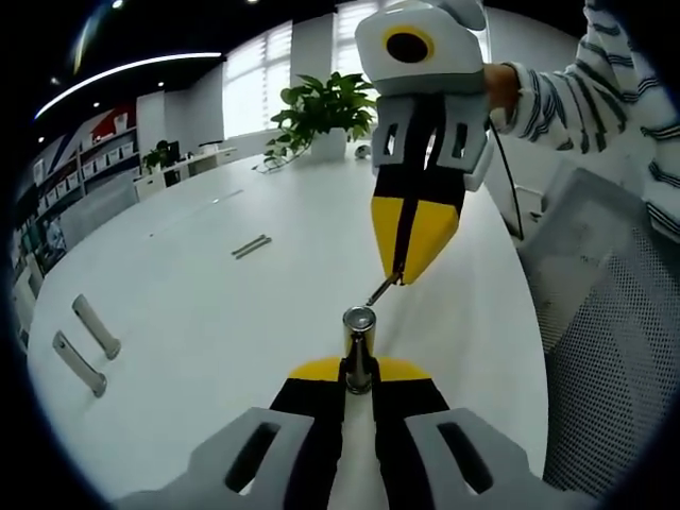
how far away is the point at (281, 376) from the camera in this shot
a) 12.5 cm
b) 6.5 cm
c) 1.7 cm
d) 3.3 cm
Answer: a
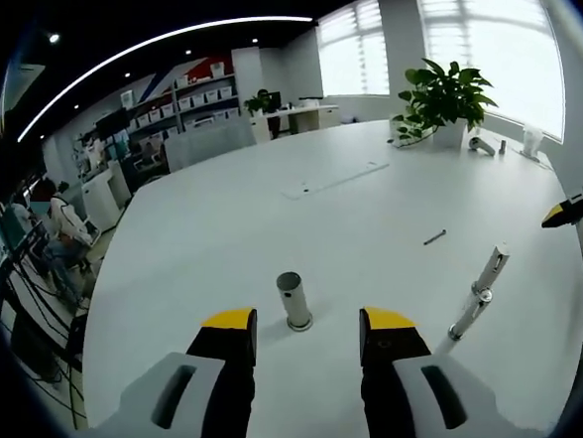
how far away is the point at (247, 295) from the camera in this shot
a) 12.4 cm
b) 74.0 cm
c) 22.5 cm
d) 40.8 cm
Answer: c
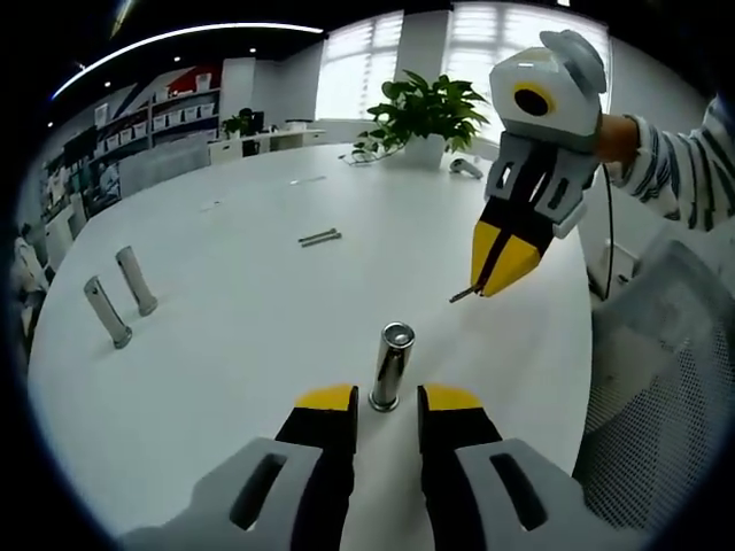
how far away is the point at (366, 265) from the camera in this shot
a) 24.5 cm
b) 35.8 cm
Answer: a
